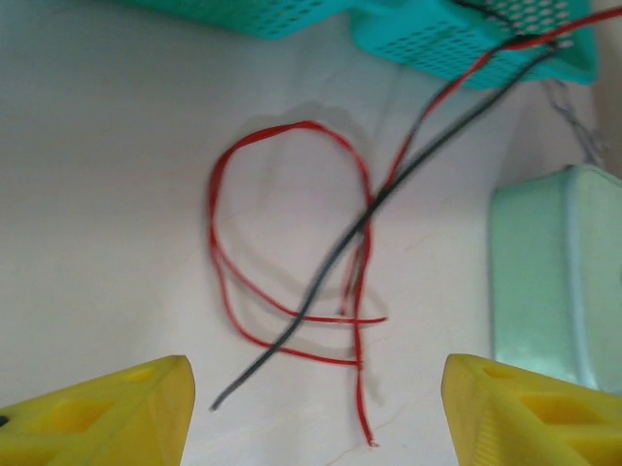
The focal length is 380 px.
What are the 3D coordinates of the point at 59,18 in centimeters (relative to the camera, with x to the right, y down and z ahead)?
(-14.4, -12.2, 21.7)

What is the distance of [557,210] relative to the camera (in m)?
0.357

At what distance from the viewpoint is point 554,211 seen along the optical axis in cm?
35.8

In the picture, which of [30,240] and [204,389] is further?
[204,389]

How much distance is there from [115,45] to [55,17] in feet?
0.102

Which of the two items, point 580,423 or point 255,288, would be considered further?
point 255,288

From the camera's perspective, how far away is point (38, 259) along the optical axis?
19.7 centimetres

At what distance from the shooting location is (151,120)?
0.237 m

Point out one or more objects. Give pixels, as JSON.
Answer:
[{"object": "red cable", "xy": [211, 208]}]

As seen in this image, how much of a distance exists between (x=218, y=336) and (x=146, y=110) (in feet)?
0.489

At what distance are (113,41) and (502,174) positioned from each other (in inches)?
16.21

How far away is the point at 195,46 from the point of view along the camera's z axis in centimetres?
26.0

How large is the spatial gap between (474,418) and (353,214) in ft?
0.803

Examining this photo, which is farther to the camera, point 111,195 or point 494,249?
point 494,249

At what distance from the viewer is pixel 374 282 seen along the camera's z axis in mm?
320

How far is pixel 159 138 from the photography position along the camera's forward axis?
0.239m

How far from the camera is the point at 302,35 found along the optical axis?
311 mm

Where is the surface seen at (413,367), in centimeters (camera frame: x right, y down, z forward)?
(8.9, 11.8, 33.3)
